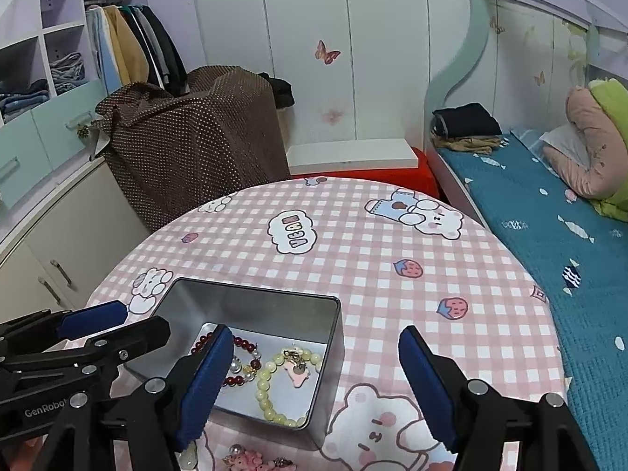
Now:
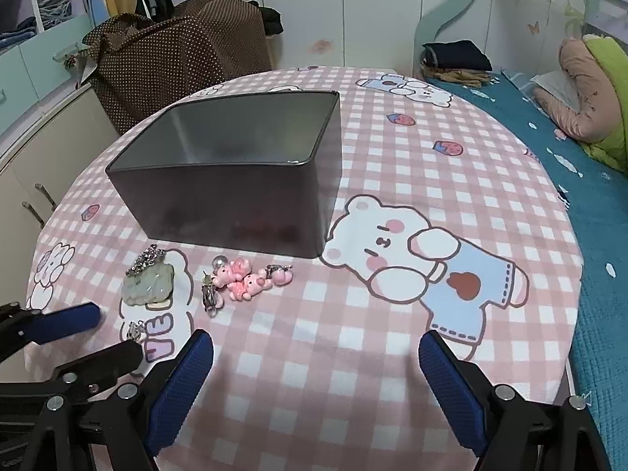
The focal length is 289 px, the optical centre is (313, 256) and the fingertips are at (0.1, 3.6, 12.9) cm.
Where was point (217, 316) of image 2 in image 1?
out of view
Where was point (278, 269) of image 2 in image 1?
[285, 464]
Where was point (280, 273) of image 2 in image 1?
[286, 469]
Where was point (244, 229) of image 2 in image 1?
[256, 421]
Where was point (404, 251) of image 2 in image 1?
[392, 445]
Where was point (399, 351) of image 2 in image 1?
out of view
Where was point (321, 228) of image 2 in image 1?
[322, 421]
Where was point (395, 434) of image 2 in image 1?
out of view
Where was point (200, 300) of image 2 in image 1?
out of view
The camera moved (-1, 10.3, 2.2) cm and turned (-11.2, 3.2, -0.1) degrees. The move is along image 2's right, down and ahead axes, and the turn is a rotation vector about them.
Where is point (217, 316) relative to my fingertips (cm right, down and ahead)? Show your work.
In image 1: out of view, so can't triangulate
Depth by eye ≈ 15.7 cm
Right of the camera ≈ -5.5 cm
Down from the camera ≈ 3.5 cm
From the fingertips = (right, down, depth) − fingertips = (-5.5, 3.5, 15.7) − (0.1, 3.6, 12.9) = (-5.6, -0.1, 2.8) cm
Between the fingers? no
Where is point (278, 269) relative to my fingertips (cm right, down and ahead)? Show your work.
In image 1: (285, 464)
Lens distortion: too large to triangulate
Depth by eye ≈ 16.3 cm
Right of the camera = (x − centre x) × depth ÷ focal length = (278 − 313) × 16.3 ÷ 289 = -2.0 cm
Down from the camera = (y − centre y) × depth ÷ focal length = (269 − 256) × 16.3 ÷ 289 = 0.7 cm
From the fingertips = (right, down, depth) − fingertips = (-2.0, 0.7, 16.3) − (0.1, 3.6, 12.9) = (-2.1, -2.9, 3.4) cm
Between the fingers? no
